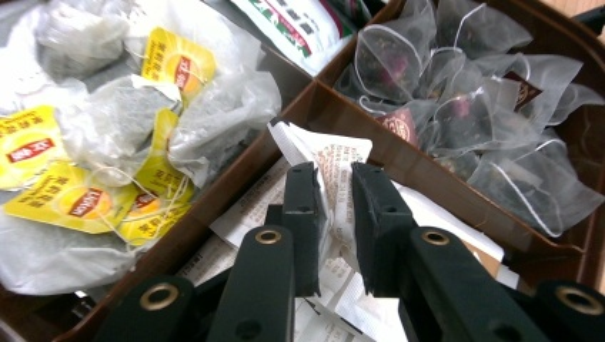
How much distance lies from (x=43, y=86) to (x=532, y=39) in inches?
9.73

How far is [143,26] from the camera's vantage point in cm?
13.2

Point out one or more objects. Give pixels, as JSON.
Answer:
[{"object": "white paper sachet", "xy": [336, 160]}]

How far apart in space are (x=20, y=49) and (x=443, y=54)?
0.201 metres

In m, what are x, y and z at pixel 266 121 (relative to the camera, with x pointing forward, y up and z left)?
(0.129, 0.021, 0.015)

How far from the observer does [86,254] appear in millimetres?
87

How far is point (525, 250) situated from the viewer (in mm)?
132

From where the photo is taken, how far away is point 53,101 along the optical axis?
0.416 feet

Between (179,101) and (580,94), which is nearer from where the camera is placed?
(179,101)

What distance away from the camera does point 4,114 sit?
121 mm

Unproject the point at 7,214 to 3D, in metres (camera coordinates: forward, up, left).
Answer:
(0.096, -0.013, 0.092)

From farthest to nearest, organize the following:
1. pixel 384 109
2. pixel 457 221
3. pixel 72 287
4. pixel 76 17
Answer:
pixel 384 109, pixel 457 221, pixel 76 17, pixel 72 287

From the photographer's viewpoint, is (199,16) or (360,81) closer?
(199,16)

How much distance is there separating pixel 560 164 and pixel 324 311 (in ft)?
0.424

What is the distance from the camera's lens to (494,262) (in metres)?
0.131

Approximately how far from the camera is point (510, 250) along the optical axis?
138mm

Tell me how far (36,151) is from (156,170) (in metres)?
0.049

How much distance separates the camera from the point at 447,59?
0.550ft
